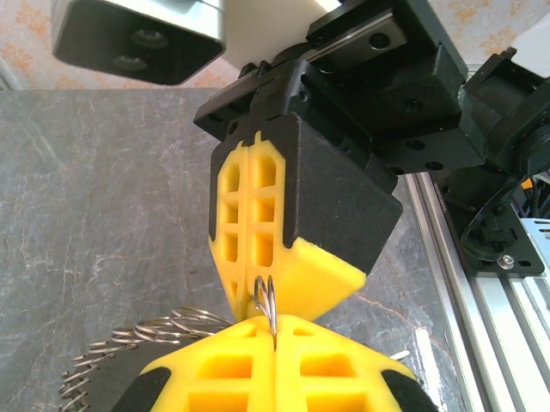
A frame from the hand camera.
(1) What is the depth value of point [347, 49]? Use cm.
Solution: Approximately 10.2 centimetres.
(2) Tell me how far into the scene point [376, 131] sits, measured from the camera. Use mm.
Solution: Somewhere near 125 millimetres.
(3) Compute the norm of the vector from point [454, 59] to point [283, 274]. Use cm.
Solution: I get 8.3 centimetres.
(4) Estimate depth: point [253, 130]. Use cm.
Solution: The depth is 11.3 centimetres.
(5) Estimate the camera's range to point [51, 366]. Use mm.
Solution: Its depth is about 280 millimetres.
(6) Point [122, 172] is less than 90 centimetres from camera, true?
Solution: Yes
